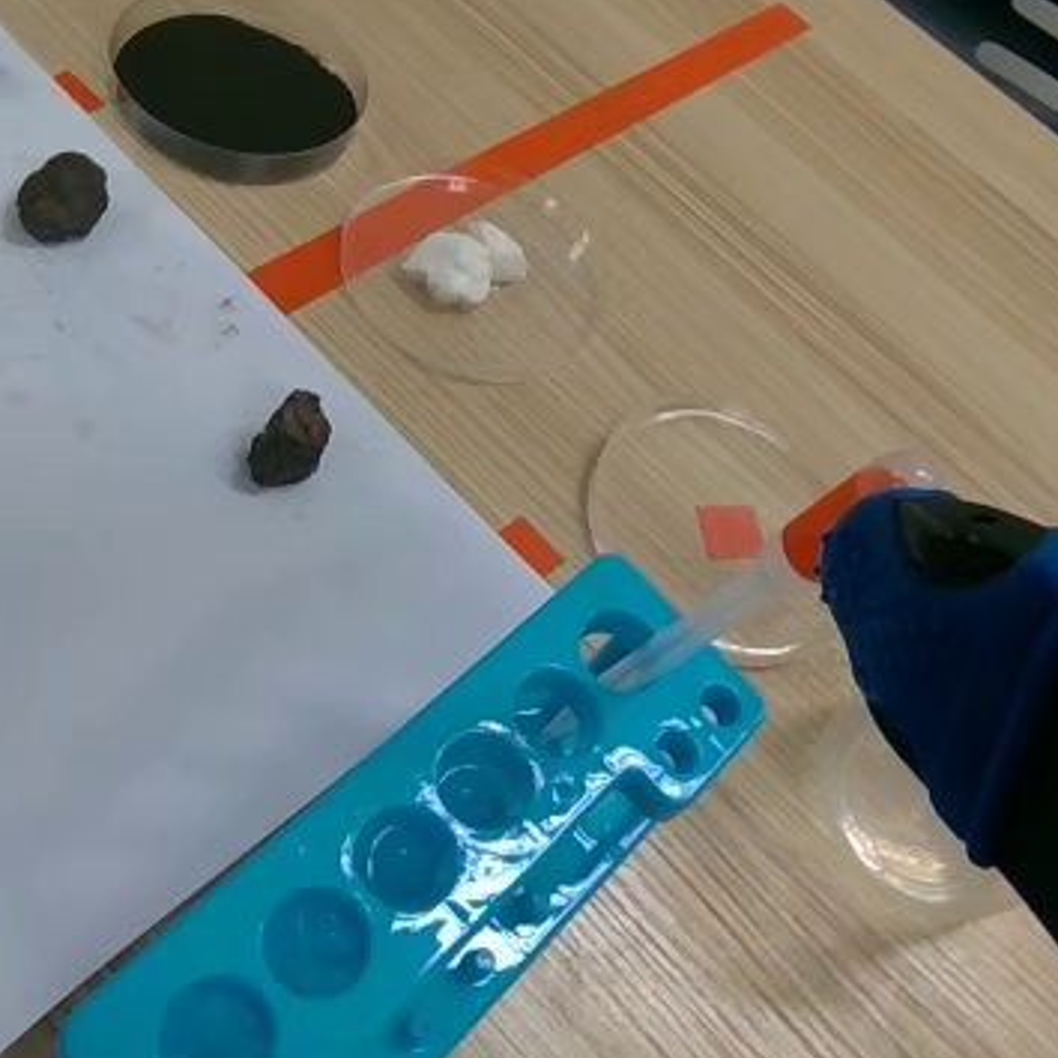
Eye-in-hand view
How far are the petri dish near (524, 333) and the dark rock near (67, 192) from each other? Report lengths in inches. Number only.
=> 5.9
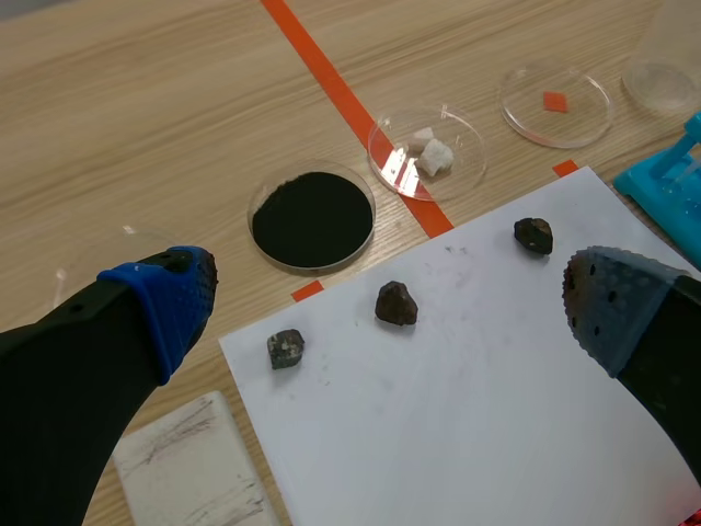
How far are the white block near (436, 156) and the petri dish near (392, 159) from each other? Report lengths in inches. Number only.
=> 1.4
